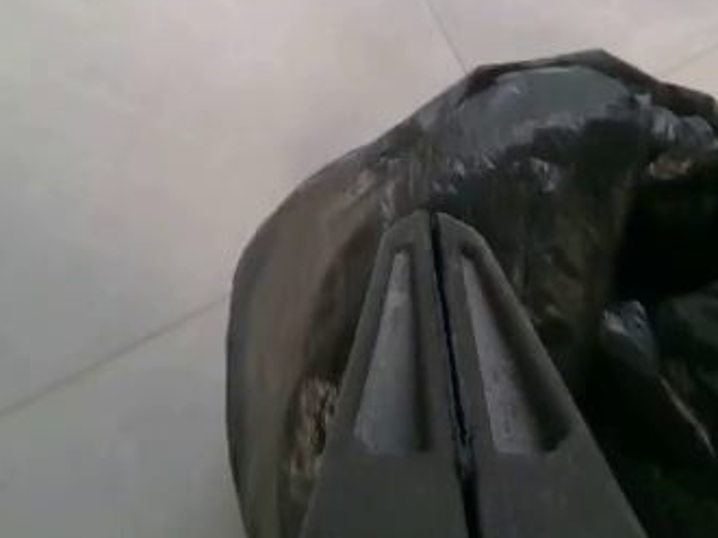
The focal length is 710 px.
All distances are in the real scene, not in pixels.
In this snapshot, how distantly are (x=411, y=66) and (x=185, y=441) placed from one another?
0.326 meters

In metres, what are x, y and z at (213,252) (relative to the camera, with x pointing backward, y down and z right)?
(-0.475, -0.011, -0.097)

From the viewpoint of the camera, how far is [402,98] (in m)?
0.547

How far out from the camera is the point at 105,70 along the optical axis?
472mm

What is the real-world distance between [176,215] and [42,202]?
3.23 inches

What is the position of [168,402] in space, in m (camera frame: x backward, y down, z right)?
(-0.448, 0.084, -0.120)

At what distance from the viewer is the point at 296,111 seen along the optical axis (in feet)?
1.708

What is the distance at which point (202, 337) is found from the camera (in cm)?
46.2

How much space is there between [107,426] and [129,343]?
0.051 meters

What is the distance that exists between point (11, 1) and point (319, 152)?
224 millimetres

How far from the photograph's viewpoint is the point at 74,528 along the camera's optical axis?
41.9cm

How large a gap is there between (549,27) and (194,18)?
29.4cm

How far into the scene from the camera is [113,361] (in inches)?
17.40

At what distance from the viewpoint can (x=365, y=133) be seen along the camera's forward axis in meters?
0.538

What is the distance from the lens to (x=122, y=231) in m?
0.459

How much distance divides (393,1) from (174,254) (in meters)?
0.270

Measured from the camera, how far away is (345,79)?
0.539 m

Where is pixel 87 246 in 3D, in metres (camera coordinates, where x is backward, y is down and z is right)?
(-0.450, -0.014, -0.171)
